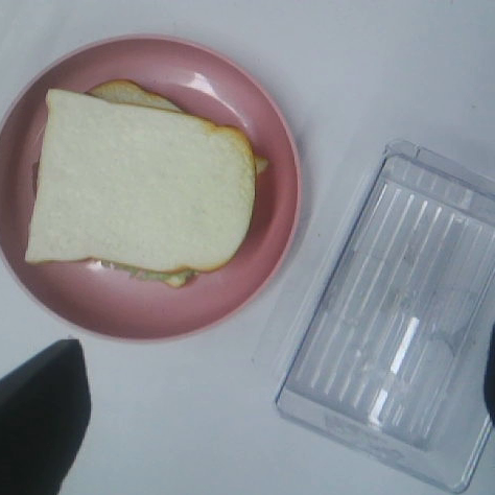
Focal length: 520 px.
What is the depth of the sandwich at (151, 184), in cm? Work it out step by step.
Actual size ≈ 13.4 cm
Edges: (38, 165), (253, 202)
Size in the image = √((253 - 38)² + (202 - 165)²) = 218 px
Distance = focal length × actual size / size in the image = 520 × 13.4 / 218 = 32.0 cm
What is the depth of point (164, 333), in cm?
34.8
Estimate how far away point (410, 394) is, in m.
0.38
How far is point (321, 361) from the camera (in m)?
0.37
